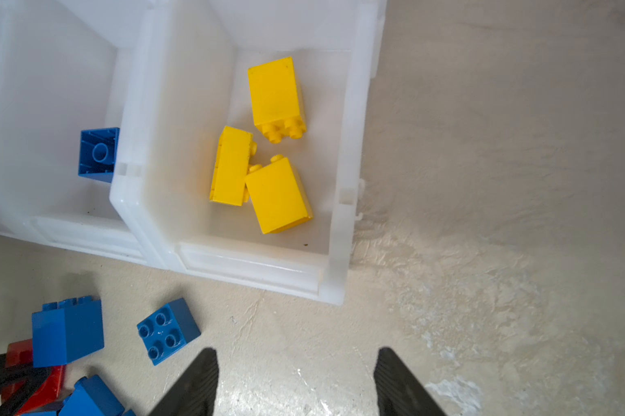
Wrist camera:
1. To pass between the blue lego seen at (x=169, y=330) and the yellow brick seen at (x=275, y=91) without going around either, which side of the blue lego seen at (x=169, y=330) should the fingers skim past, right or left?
right
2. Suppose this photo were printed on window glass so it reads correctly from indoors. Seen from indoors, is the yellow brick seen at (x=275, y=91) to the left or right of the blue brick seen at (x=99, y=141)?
right
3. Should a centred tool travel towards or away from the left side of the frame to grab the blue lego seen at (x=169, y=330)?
towards
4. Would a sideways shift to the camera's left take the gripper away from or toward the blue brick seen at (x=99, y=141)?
toward
